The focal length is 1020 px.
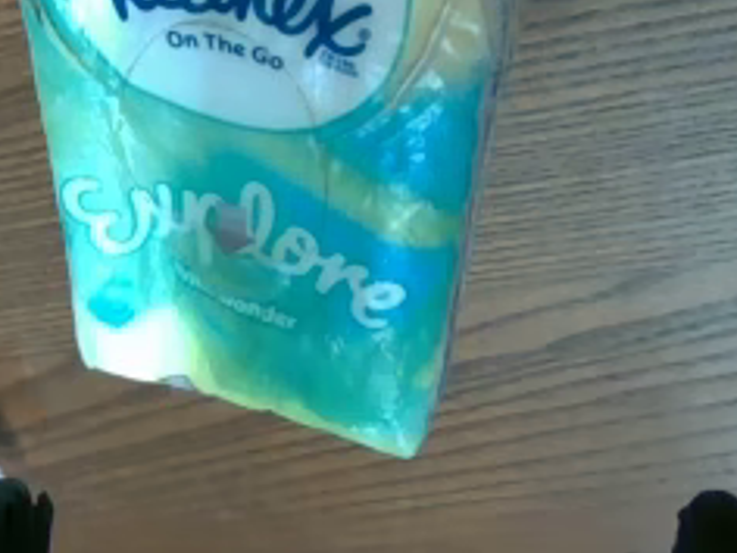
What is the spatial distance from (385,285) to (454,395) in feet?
0.608

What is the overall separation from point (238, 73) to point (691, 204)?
0.157 m

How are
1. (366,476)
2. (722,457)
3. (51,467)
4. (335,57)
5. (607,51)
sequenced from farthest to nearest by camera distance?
(51,467), (366,476), (722,457), (607,51), (335,57)

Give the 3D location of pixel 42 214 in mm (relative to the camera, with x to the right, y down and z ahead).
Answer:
(-92, -18, 288)

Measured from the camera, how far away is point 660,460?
292mm

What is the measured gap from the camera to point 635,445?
0.290 metres

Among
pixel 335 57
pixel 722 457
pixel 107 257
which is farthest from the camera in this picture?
pixel 722 457

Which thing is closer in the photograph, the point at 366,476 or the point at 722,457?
the point at 722,457

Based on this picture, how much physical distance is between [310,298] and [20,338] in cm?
23.2

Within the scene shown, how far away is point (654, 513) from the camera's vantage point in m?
0.307

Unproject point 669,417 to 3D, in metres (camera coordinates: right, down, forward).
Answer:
(0.082, 0.038, 0.279)

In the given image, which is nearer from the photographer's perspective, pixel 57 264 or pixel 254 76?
pixel 254 76

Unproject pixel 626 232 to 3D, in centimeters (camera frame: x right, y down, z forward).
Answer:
(6.2, -1.1, 24.3)

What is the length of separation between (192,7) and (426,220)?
3.3 cm

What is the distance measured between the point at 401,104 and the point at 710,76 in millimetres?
134

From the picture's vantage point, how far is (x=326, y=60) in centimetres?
9.8

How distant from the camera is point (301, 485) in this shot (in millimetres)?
341

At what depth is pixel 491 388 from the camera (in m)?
0.290

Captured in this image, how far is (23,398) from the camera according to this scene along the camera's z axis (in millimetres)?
348

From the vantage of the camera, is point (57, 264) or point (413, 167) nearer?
point (413, 167)

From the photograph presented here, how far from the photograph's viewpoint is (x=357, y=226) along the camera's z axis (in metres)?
0.111

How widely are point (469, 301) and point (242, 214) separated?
0.160m

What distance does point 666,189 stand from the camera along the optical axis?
23.2cm
